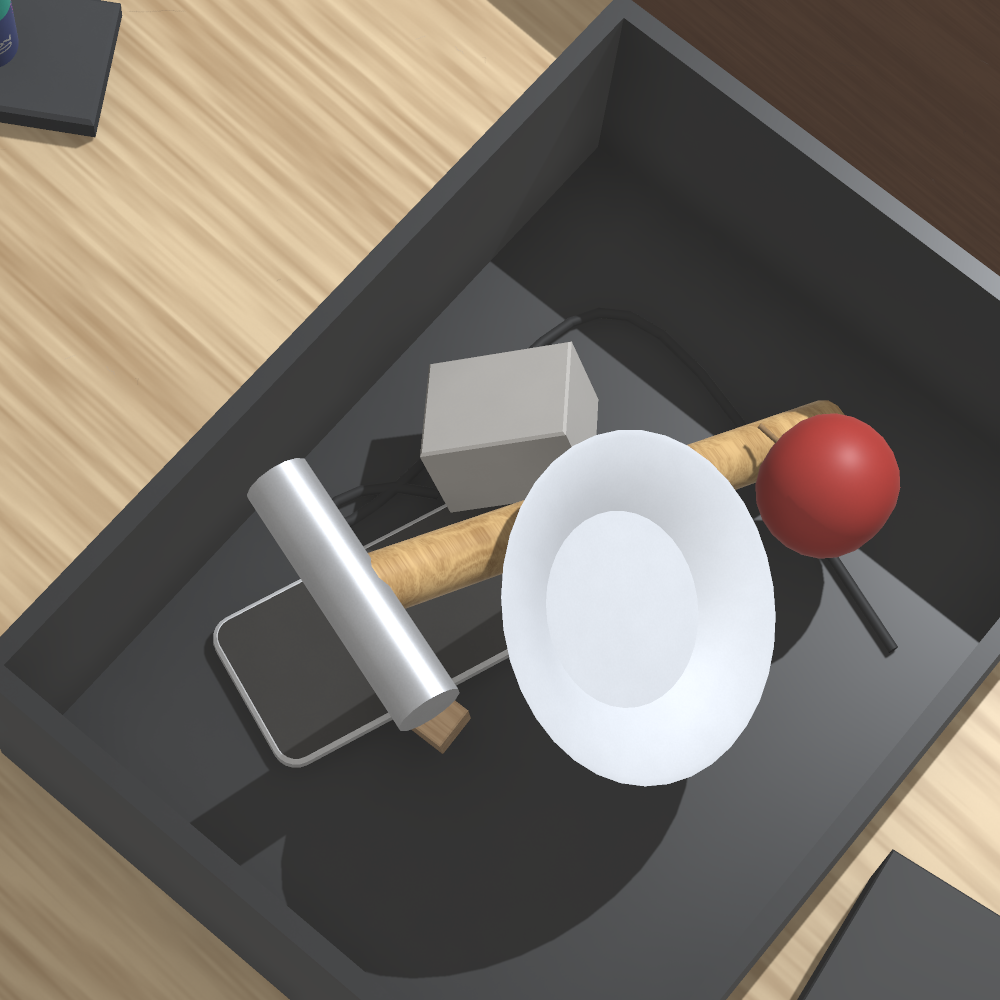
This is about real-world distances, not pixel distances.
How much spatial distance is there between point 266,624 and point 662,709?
0.182 metres

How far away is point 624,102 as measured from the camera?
127.8cm

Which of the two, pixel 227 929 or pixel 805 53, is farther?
pixel 805 53

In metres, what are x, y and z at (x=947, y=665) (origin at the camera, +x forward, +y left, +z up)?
(1.249, -0.195, -0.072)

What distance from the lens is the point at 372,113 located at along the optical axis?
4.368 feet

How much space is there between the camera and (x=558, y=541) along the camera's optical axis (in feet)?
3.727

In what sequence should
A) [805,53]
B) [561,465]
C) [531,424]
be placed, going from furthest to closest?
[805,53] > [531,424] > [561,465]

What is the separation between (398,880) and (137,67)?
0.405 m

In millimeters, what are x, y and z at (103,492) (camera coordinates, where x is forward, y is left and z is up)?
(1256, 174, 3)

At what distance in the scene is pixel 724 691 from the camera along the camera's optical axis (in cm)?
117.2

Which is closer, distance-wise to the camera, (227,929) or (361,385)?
(227,929)

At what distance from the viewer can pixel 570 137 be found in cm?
127.8

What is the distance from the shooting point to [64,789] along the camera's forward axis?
1.170 m

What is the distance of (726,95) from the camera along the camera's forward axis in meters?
1.210

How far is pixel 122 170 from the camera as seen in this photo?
131.3cm

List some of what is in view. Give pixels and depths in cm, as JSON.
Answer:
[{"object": "plate", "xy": [638, 607], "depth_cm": 116.0}, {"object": "hammer", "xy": [428, 565], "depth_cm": 109.7}]

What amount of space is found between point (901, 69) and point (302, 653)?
0.773 m

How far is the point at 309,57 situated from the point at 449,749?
1.122ft
